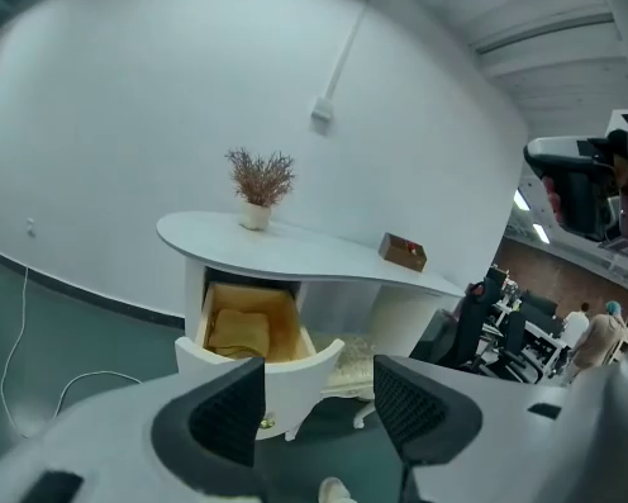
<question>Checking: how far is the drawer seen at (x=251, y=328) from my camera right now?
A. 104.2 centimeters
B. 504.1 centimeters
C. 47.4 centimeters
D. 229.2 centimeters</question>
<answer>C.</answer>
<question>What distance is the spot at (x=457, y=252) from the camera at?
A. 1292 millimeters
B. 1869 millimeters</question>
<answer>A.</answer>
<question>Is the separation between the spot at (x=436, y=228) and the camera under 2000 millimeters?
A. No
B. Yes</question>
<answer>B.</answer>
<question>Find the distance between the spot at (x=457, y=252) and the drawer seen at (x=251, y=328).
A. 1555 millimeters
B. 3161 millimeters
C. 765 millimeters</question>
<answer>A.</answer>
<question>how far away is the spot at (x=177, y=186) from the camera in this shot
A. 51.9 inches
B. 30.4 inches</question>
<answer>B.</answer>
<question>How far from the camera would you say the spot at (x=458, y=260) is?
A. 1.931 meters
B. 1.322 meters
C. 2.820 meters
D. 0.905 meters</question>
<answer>B.</answer>
